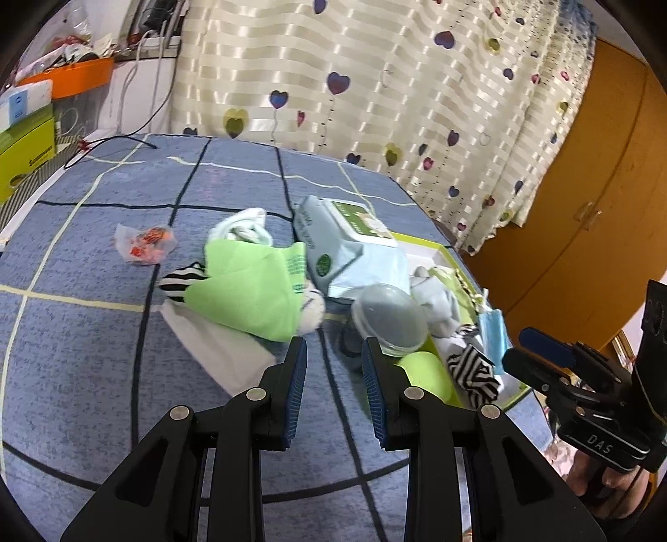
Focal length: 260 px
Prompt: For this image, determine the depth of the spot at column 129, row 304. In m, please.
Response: 0.18 meters

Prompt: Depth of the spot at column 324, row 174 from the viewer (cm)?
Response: 52 centimeters

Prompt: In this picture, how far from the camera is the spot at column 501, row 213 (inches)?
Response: 34 inches

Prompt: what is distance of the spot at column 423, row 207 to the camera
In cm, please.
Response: 97 centimeters

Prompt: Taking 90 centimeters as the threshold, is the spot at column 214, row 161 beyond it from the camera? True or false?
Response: false

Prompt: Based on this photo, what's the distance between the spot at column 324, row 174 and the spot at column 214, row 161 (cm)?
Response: 23 centimeters

